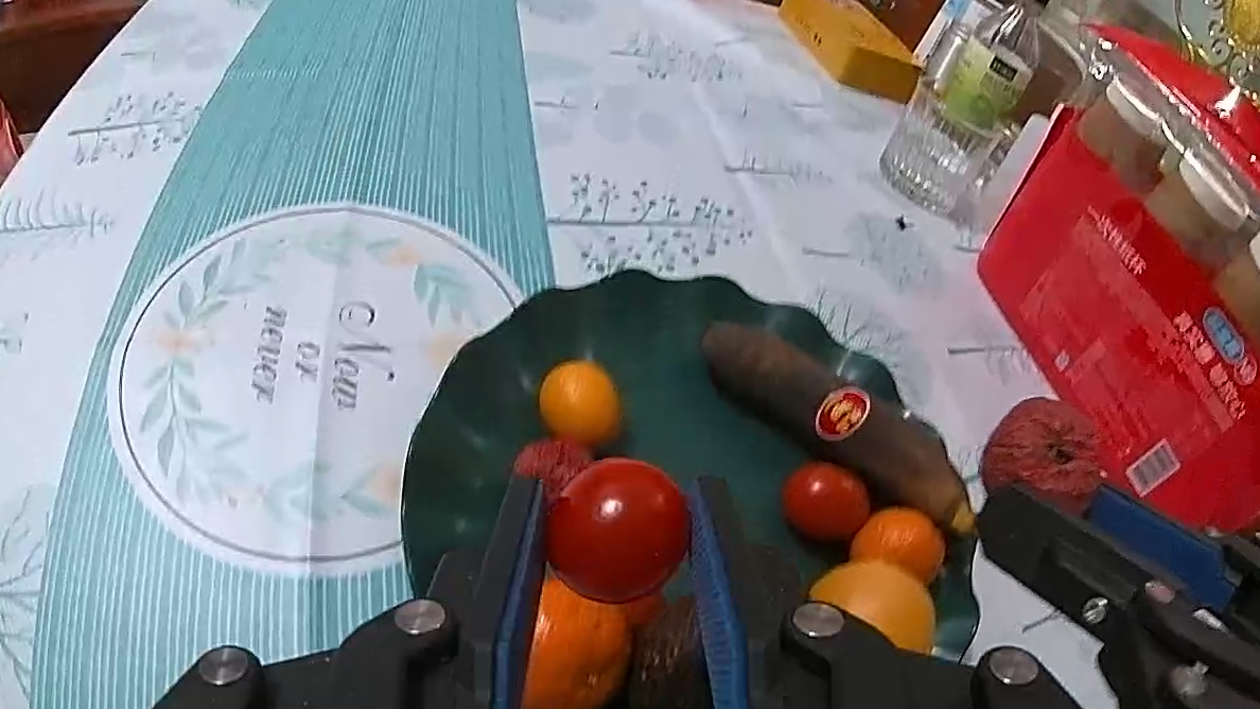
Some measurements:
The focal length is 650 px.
Along the camera's depth axis, the green plate at pixel [631, 323] relative to the tomato at pixel [619, 519] is farther.
Moving the red box at pixel [1132, 332] over to the tomato at pixel [619, 519] requires a horizontal shift in the frame to the left.
The bigger orange at pixel [584, 643] is placed, relative to the red box at pixel [1132, 332], to the left in this shot.
The photo shows the green plate at pixel [631, 323], relative to the red box at pixel [1132, 332], on the left.
Against the bigger orange at pixel [584, 643], in depth from the camera, the red box at pixel [1132, 332] is farther.
The bigger orange at pixel [584, 643] is the target; the vertical direction the tomato at pixel [619, 519] needs to travel in the image is down.
